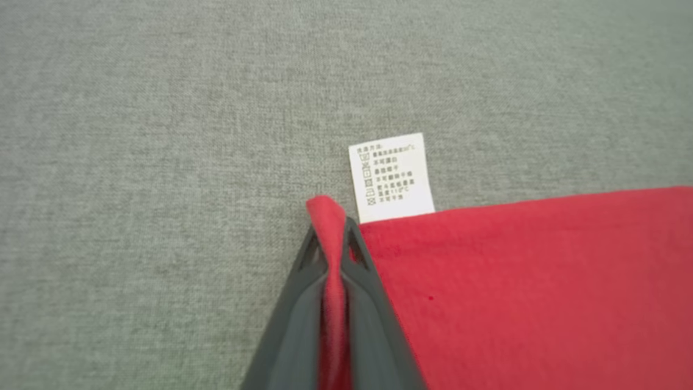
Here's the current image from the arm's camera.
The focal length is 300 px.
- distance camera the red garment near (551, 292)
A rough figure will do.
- 9 cm.
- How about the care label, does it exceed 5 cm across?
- No.
